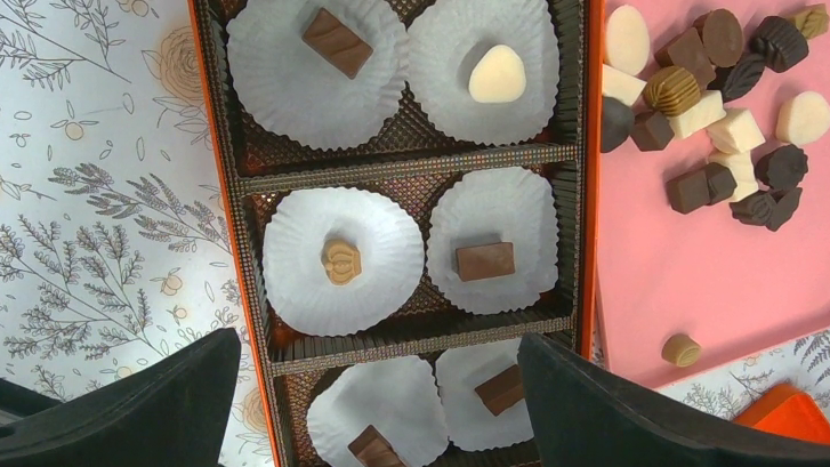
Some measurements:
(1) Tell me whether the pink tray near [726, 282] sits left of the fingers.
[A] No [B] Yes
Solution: A
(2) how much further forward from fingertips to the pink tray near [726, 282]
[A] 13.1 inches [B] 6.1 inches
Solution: B
